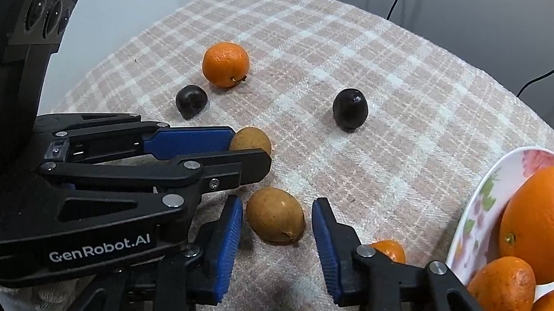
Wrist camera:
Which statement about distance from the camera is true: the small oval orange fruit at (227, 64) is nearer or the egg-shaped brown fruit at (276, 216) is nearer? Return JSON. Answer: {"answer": "the egg-shaped brown fruit is nearer"}
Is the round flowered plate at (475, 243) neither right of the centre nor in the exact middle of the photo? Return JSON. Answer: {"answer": "no"}
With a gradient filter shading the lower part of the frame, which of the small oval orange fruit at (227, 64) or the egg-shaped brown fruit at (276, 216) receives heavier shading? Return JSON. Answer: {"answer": "the egg-shaped brown fruit"}
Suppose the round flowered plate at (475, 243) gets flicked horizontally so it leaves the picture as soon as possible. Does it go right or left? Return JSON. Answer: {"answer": "right"}
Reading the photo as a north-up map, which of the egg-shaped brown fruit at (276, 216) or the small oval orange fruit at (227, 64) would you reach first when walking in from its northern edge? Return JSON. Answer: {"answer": "the small oval orange fruit"}
